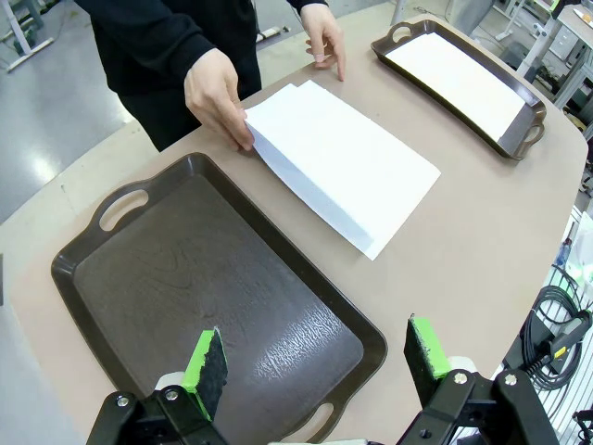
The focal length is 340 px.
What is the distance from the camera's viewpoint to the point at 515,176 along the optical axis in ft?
1.785

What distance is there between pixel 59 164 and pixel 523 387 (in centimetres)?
197.5

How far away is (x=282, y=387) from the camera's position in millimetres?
371

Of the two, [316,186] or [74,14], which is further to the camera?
[74,14]

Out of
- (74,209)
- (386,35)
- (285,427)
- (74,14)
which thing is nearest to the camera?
(285,427)

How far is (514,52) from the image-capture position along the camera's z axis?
192.5cm

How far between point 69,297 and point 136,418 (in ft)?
1.289

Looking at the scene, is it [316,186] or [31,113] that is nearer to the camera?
[316,186]

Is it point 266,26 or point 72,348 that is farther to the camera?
point 266,26

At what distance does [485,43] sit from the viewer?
7.267 feet

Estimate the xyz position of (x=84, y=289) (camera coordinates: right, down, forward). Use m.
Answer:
(-0.296, 0.087, 0.398)

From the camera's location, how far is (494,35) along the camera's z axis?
7.556ft

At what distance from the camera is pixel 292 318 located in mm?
408

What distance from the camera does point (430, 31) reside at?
71.6cm

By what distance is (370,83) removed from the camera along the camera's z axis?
1.979 feet

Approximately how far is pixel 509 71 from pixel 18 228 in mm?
2134

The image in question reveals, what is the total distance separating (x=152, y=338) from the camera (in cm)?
38.2

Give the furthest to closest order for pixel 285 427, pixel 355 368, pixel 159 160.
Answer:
pixel 159 160
pixel 355 368
pixel 285 427

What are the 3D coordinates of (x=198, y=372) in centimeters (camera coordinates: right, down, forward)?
(-3.4, 5.0, 10.5)

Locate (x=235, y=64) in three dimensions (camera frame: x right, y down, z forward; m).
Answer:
(-0.139, -0.375, 0.699)

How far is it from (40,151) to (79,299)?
169.8cm

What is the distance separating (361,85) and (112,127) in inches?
59.80

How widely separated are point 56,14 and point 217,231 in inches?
134.04
